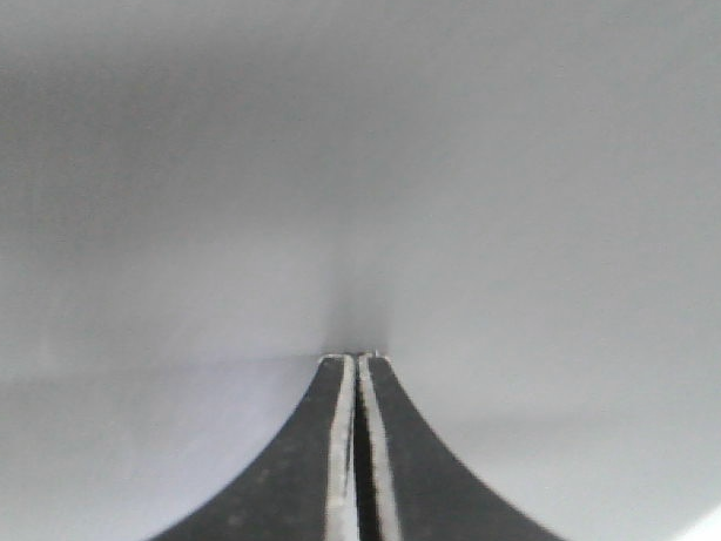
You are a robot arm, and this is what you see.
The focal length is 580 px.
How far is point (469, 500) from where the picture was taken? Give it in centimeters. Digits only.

7.0

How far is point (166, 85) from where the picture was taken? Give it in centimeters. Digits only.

8.2

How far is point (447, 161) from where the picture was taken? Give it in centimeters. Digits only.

9.4

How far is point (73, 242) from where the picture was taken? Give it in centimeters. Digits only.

9.6

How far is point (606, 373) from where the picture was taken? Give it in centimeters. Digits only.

13.4

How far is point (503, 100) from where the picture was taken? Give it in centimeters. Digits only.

8.8

